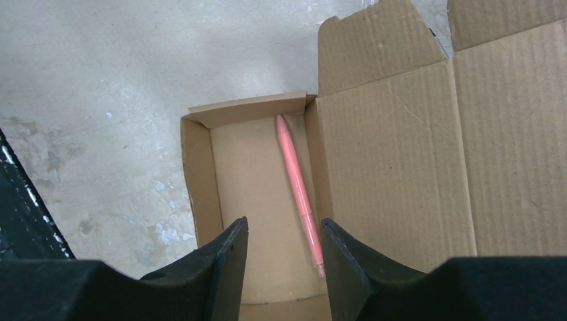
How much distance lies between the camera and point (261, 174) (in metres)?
0.266

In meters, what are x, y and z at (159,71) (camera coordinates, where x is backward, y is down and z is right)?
(-0.268, -0.086, -0.120)

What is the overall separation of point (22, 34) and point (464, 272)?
1.259 ft

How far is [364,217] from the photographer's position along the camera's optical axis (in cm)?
19.7

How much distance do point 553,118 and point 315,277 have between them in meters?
0.207

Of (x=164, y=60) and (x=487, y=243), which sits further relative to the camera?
(x=164, y=60)

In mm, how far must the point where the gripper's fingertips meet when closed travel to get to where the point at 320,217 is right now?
111

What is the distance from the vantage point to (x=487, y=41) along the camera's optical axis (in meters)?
0.145

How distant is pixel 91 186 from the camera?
0.887 ft

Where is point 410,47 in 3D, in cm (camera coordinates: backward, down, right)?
(-16.6, -6.7, 7.0)

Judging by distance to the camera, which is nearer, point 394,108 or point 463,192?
point 463,192

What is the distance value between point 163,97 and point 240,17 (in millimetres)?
103

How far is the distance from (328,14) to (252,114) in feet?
0.387

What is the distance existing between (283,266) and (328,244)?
6.40 inches

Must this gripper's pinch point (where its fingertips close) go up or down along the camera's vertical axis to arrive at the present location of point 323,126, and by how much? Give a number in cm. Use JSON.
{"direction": "up", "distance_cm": 5.4}

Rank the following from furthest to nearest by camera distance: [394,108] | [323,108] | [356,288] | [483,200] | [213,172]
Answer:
[213,172] → [323,108] → [394,108] → [483,200] → [356,288]

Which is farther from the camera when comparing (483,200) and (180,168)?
(180,168)

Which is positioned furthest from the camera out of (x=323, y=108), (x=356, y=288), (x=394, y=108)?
(x=323, y=108)

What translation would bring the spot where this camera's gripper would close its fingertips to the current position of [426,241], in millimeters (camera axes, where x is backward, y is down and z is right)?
(-22, 19, 83)

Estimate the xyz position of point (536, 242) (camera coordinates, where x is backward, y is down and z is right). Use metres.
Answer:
(-0.137, 0.037, 0.119)

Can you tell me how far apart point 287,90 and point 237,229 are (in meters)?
0.174

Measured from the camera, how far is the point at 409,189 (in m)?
0.175

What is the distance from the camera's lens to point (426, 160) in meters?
0.168

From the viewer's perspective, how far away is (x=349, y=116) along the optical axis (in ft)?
0.651

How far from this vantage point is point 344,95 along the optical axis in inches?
7.86

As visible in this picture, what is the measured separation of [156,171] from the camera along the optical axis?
0.883 ft

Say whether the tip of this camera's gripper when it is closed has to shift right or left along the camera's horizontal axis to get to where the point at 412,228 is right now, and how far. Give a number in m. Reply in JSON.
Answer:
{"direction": "right", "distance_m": 0.077}
